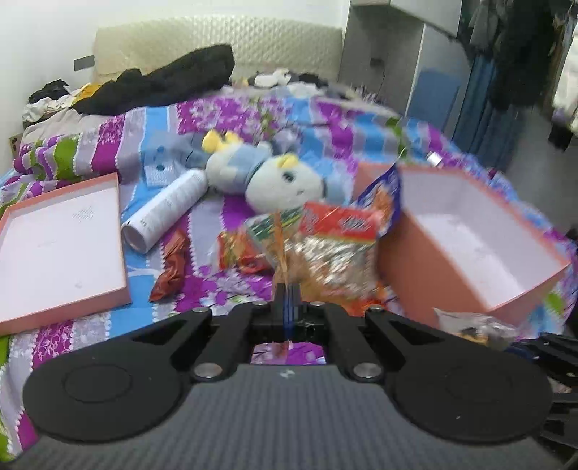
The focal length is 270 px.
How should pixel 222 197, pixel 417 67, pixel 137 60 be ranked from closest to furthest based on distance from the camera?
pixel 222 197, pixel 137 60, pixel 417 67

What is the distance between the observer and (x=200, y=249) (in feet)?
1.336

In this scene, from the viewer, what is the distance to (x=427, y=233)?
0.985 ft

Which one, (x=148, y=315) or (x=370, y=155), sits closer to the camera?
(x=148, y=315)

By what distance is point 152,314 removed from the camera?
301 mm

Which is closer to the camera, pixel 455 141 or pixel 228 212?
pixel 228 212

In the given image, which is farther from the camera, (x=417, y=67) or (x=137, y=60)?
(x=417, y=67)

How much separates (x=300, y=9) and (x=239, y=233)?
2.018 m

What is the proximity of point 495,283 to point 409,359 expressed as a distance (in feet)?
1.670

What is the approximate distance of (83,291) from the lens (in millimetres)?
297

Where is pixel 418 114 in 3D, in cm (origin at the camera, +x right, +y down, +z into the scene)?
(97.9, -84.7, 174.5)

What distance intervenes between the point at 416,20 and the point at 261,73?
1267 mm

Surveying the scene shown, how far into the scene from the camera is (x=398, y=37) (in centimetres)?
165.9

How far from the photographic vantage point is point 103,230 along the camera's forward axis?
0.400m

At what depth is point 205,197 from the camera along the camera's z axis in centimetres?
52.3

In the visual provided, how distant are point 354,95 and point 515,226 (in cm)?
147.2

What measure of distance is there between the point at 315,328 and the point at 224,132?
1.915ft

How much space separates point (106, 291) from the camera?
27.5cm

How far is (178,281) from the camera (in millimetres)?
333

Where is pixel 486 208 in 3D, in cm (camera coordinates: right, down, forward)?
(43.9, -4.0, 48.3)

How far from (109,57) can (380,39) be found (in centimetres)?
212.4

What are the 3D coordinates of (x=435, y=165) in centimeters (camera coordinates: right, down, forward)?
(52.4, -22.0, 84.9)

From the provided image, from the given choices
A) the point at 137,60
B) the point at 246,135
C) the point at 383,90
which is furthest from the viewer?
the point at 383,90
